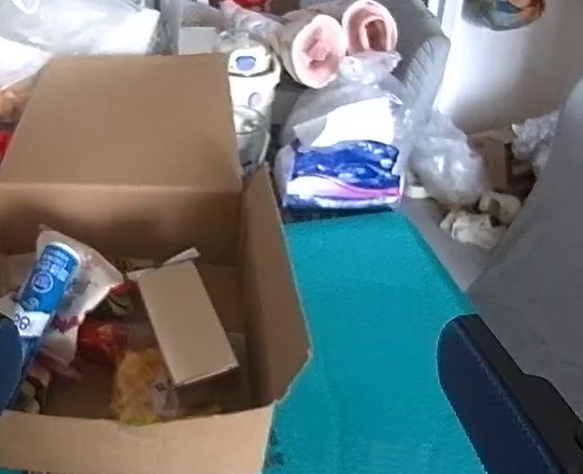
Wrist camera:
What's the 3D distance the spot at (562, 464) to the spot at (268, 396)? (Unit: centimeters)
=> Roughly 26.9 centimetres.
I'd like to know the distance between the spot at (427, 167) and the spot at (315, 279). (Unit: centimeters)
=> Roughly 161.6 centimetres.
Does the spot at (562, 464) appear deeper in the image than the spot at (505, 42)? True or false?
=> false
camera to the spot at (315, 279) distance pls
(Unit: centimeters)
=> I'd say 53.4 centimetres.
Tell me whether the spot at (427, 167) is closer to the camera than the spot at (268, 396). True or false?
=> false
